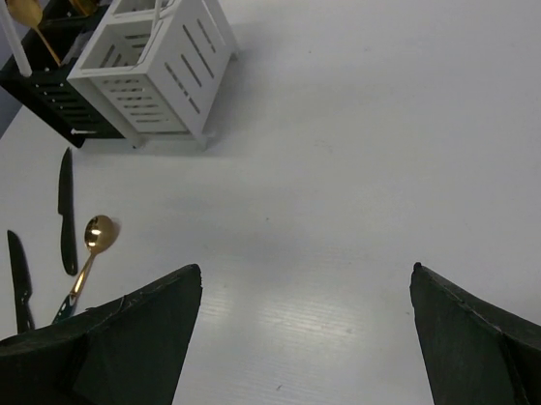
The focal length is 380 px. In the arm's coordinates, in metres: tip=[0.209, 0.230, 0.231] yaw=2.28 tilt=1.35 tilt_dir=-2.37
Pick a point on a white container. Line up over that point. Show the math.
White container: pixel (153, 81)
Going straight down, the gripper lands at: (372, 358)
Offset right in the image ≈ -0.202 m
Offset up in the image ≈ 0.268 m
Image right, in the arm's axes = (cos(yaw), sin(yaw)) = (cos(2.28), sin(2.28)) = (-0.651, 0.759)
Image up, in the arm's axes = (-sin(yaw), cos(yaw)) = (-0.759, -0.651)
Move = offset right × image right + offset up × image up = -0.202 × (-0.651, 0.759) + 0.268 × (-0.759, -0.651) = (-0.072, -0.328) m
Goal = tip + move = (0.209, 0.230) + (-0.072, -0.328) = (0.137, -0.098) m
Distance to move = √((-0.072)² + (-0.328)²) = 0.336 m
Lined up before the move (within 0.02 m)? 0.336 ≥ 0.02, so no
